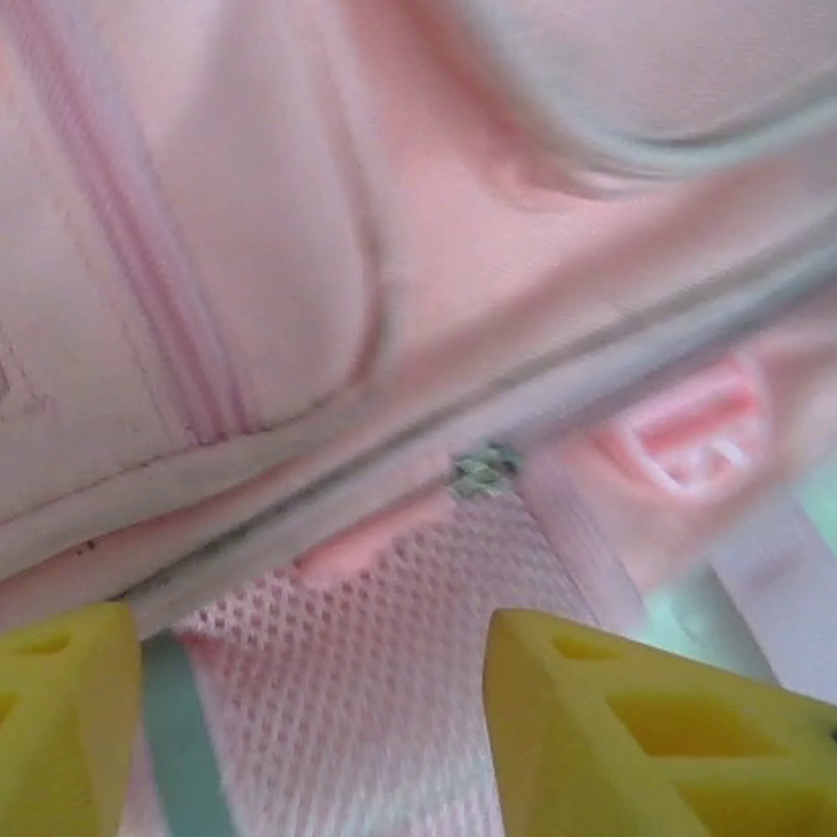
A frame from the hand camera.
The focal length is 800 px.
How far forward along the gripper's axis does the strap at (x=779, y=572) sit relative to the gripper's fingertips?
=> 88 mm
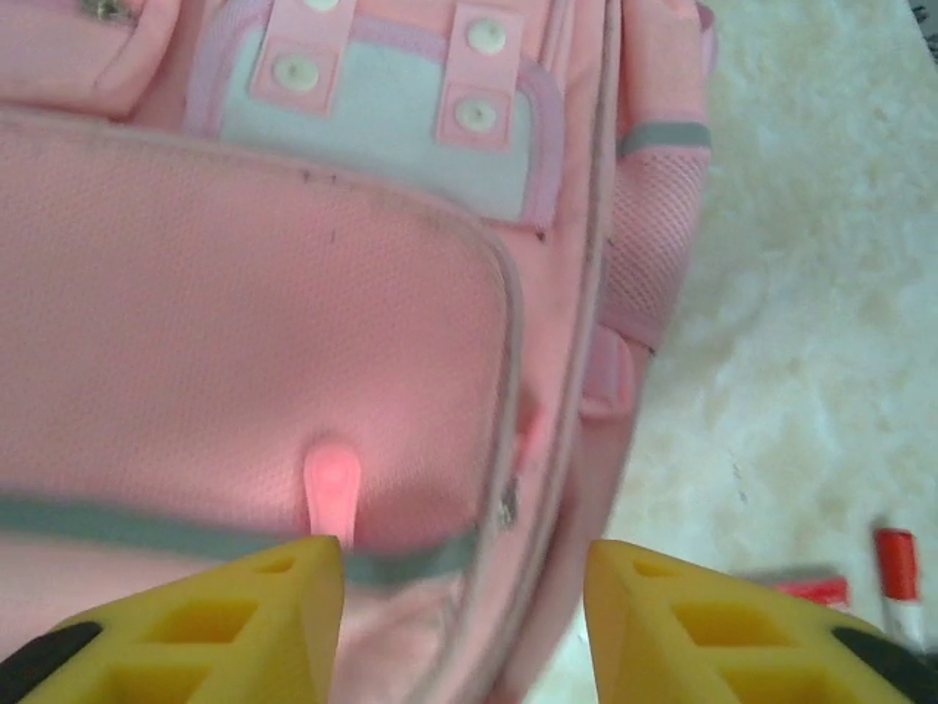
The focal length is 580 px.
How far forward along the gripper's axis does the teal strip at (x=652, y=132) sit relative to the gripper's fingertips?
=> 184 mm
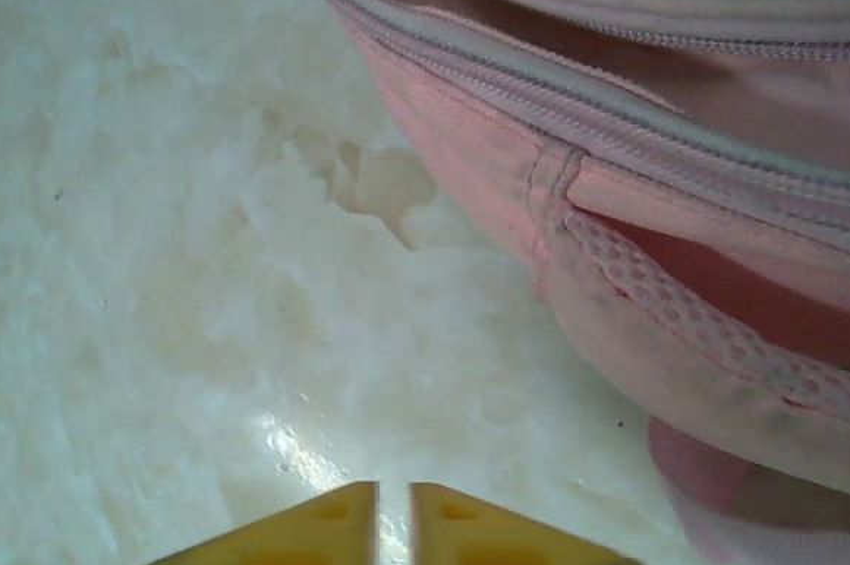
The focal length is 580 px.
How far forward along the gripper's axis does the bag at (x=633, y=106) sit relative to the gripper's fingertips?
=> 23 mm
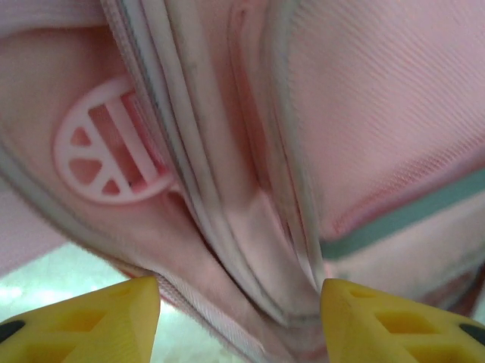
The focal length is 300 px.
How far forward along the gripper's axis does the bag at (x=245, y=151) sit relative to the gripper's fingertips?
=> 26 mm
